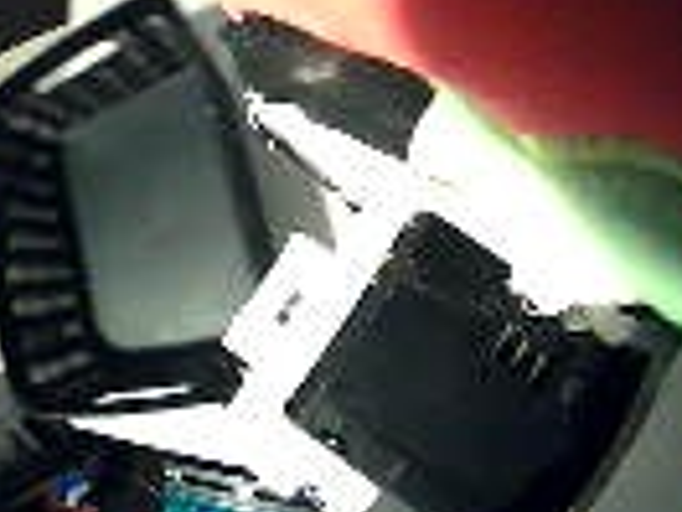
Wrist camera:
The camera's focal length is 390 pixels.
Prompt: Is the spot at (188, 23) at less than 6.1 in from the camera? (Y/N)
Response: N

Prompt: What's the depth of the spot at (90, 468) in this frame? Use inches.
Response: 35.1 in

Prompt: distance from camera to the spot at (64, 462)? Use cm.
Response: 74.6 cm

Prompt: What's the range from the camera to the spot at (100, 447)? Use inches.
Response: 36.3 in

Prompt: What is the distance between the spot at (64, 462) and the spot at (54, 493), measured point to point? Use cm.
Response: 30.5 cm

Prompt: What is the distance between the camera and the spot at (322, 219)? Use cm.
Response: 40.4 cm

